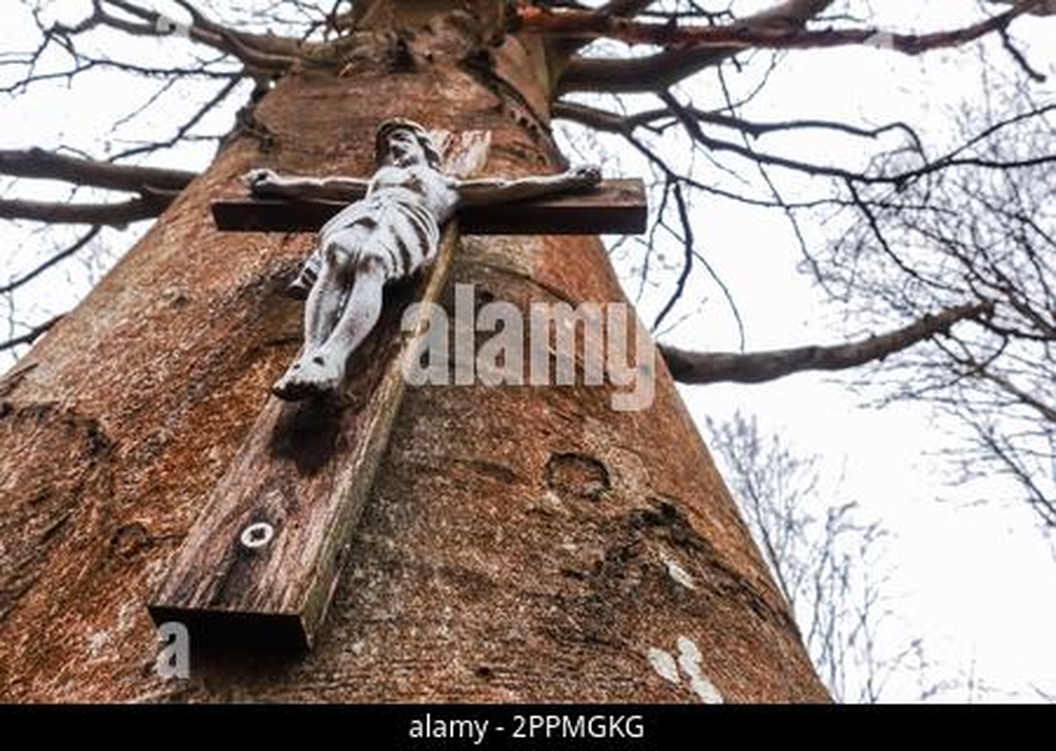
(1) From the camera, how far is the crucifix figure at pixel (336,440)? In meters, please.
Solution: 0.838 m from the camera.
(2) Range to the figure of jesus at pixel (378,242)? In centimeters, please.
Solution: It's about 95.2 cm away.
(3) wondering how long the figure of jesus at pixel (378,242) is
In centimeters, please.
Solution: I make the figure of jesus at pixel (378,242) about 23.8 cm.
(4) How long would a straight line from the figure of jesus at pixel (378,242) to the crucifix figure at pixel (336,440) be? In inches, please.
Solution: I get 6.5 in.
